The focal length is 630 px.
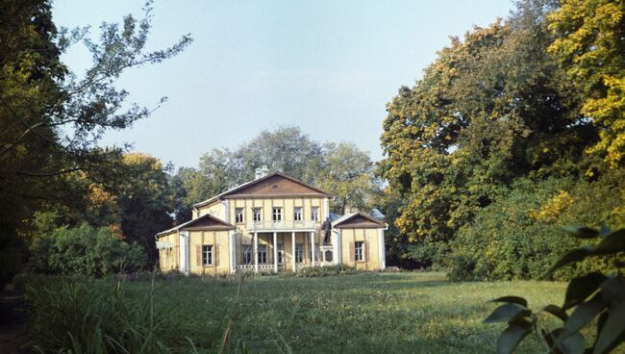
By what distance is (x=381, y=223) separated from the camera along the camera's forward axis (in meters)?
44.9

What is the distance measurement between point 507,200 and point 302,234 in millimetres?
26273

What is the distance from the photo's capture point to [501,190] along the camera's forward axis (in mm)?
24016

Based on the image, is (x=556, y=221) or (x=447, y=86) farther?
(x=447, y=86)

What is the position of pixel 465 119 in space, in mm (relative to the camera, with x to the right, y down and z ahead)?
(6257, -2334, 25750)

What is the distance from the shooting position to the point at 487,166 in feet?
80.2

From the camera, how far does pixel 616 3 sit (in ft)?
55.9

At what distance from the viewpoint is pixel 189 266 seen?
1667 inches

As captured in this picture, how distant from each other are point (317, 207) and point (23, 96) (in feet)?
122

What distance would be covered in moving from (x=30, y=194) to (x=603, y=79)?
15.1 m

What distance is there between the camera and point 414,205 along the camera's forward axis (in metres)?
27.2

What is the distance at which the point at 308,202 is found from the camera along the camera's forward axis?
153 feet

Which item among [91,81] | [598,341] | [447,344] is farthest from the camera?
[91,81]

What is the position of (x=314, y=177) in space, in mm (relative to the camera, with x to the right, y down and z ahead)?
(250, 50, 65625)

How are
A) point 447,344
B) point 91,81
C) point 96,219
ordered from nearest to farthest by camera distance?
point 447,344, point 91,81, point 96,219

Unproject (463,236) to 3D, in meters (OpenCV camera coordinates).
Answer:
(5.72, 2.23, 23.84)

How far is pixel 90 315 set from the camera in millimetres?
5633

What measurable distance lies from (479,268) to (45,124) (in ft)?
51.9

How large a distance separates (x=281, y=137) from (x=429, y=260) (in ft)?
100

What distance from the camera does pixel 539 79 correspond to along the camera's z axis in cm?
2227

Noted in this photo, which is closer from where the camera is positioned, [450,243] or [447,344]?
[447,344]

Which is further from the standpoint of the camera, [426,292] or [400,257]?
[400,257]

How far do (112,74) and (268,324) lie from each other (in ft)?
17.0
